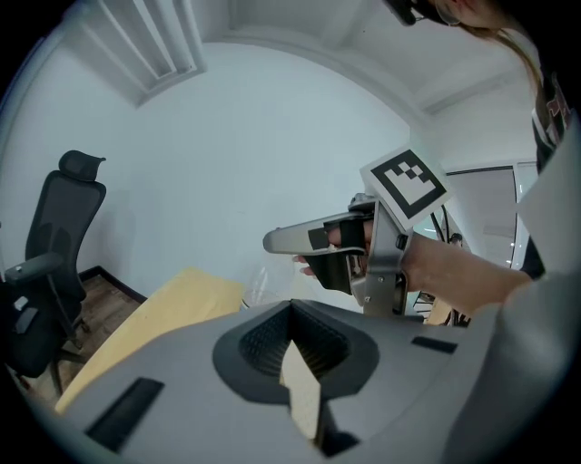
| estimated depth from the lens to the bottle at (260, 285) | 88 cm |
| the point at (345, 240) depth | 12 cm |
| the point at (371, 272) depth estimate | 10 cm |
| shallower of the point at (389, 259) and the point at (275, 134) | the point at (389, 259) |
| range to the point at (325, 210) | 90 cm |
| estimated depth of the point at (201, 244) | 78 cm |
